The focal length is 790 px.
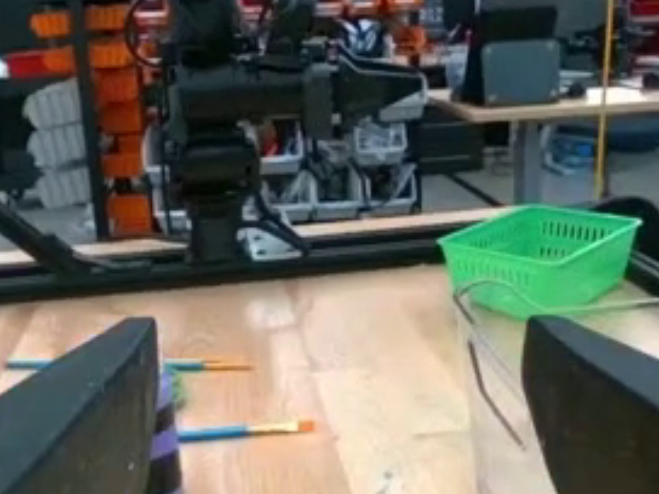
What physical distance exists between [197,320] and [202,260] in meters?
0.10

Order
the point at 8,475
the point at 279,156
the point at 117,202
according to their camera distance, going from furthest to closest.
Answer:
the point at 117,202, the point at 279,156, the point at 8,475

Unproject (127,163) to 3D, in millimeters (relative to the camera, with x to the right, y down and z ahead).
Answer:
(-721, -297, 2734)

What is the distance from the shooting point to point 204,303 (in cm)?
71.5

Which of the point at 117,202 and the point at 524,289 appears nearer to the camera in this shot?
the point at 524,289

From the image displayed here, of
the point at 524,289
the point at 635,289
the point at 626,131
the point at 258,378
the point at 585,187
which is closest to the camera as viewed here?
the point at 258,378

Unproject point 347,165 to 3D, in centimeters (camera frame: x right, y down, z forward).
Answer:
(5.0, -24.9, 240.6)

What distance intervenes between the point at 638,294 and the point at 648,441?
2.099ft

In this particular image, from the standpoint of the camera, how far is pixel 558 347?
0.10 m

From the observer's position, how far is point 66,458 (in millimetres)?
71

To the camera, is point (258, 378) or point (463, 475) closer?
point (463, 475)

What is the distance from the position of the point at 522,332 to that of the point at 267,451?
24.0 cm

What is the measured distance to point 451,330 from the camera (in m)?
0.63

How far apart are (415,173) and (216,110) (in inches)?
72.67

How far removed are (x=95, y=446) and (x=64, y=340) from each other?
23.77 inches

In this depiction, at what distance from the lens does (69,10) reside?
248.8cm

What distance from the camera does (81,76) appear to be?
8.472 feet

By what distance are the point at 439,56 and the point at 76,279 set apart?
6.497 ft

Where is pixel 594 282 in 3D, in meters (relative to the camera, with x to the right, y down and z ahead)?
(0.211, 0.028, 0.653)

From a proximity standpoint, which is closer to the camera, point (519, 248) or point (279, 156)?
point (519, 248)

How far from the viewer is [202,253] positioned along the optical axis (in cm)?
76.5

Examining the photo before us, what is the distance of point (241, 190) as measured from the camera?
758mm

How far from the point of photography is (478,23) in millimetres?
2306
